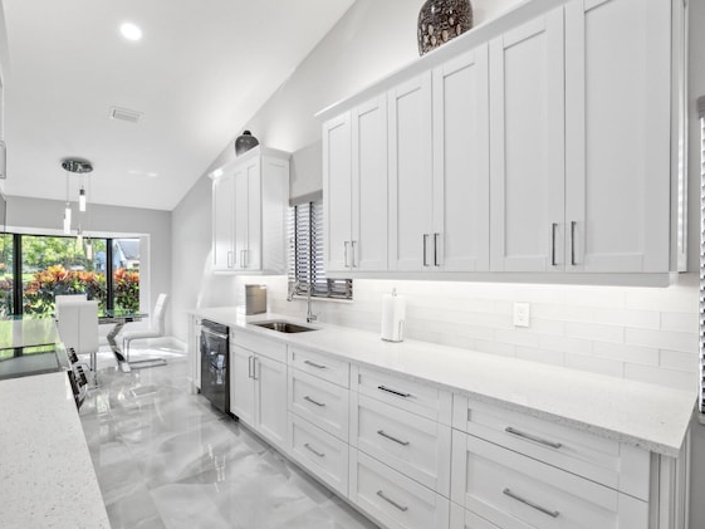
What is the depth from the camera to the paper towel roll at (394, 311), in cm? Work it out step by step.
Opposite edges: (395, 288), (391, 342)
Actual span across the view ≈ 34.6 cm
Apparent span = √((395 - 391)² + (342 - 288)²) = 54 px
Focal length ≈ 380 px
Distance = focal length · actual span / apparent span = 380 · 34.6 / 54 = 243.5 cm
